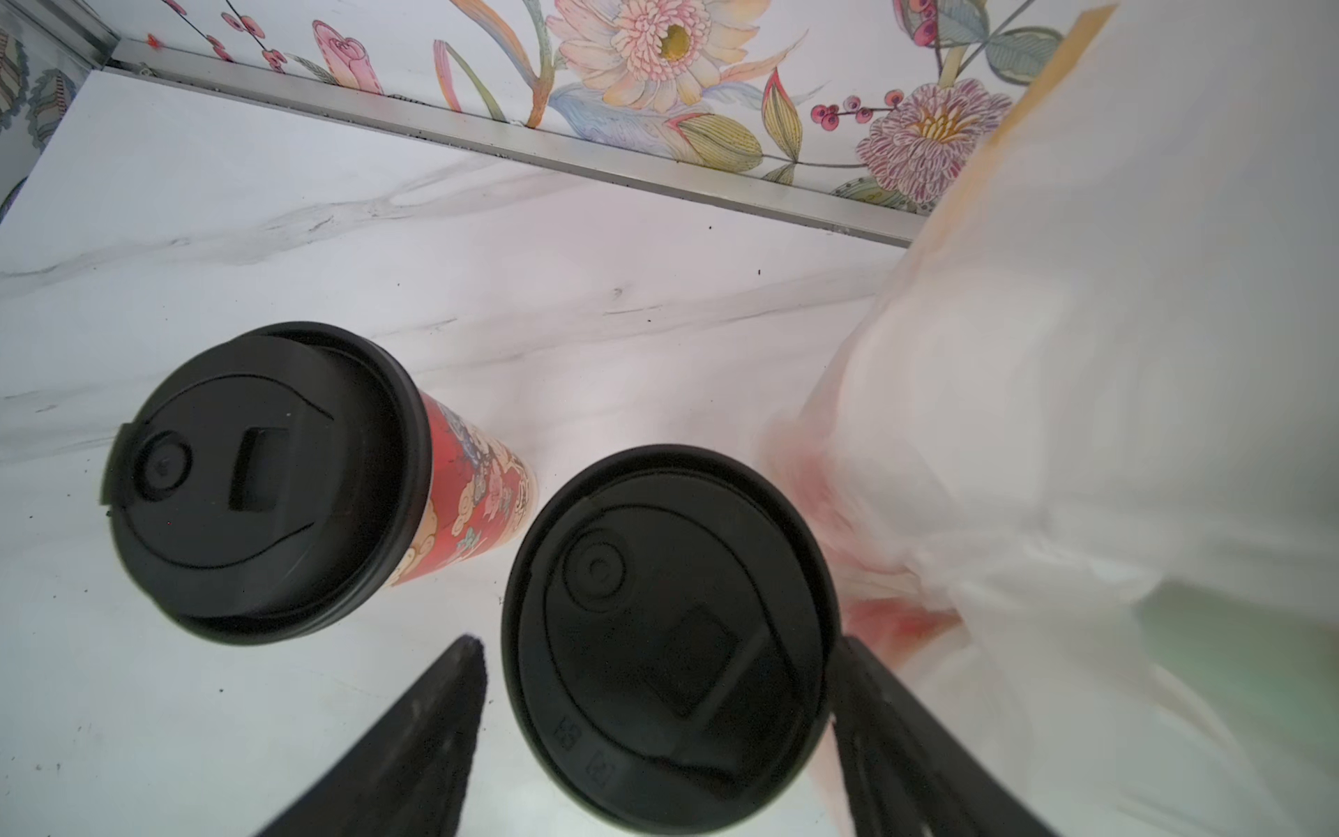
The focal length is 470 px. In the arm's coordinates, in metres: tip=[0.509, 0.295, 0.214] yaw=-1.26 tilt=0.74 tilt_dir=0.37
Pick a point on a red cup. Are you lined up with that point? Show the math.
Red cup: at (666, 637)
Spot straight below the gripper: (660, 652)
Gap right in the image ≈ 0.002 m
Gap up in the image ≈ 0.004 m
Image right, in the arm's axes = (cos(yaw), sin(yaw)) = (cos(-1.26), sin(-1.26)) = (0.306, -0.952)
Image up, in the arm's axes = (-sin(yaw), cos(yaw)) = (0.952, 0.306)
Move = gap right × image right + gap up × image up = 0.002 × (0.306, -0.952) + 0.004 × (0.952, 0.306) = (0.004, -0.001) m
New position = tip + move = (0.509, 0.295) + (0.004, -0.001) = (0.513, 0.294) m
Length of the move = √(0.004² + (-0.001)²) = 0.004 m
Lined up (within 0.02 m)? 0.004 < 0.02, so yes
